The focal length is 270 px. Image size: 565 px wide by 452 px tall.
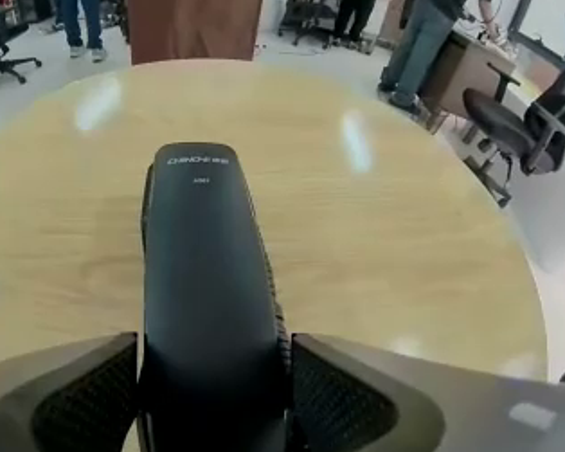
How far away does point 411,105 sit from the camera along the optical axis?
2.088 m

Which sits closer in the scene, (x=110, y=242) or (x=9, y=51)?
(x=110, y=242)

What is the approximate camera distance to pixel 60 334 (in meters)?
0.127

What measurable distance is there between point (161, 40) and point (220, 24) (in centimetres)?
18.1

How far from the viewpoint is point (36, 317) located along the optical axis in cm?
12.6

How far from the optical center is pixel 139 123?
0.256 meters

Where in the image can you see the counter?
(405,207)

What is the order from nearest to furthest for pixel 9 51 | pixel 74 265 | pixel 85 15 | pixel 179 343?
pixel 179 343, pixel 74 265, pixel 85 15, pixel 9 51

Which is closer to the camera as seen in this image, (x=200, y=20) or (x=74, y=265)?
(x=74, y=265)

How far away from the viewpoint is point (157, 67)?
0.338 meters

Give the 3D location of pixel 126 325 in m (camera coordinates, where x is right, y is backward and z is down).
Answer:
(-0.094, -0.146, 0.064)

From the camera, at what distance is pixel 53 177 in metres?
0.187

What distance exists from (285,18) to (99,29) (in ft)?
7.034

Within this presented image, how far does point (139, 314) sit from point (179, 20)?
2.605 ft

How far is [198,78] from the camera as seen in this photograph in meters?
0.340

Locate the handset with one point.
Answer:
[211,316]

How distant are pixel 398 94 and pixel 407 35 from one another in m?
0.467

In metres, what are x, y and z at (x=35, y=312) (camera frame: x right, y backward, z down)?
(-0.157, -0.127, 0.062)

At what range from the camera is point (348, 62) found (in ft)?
8.704
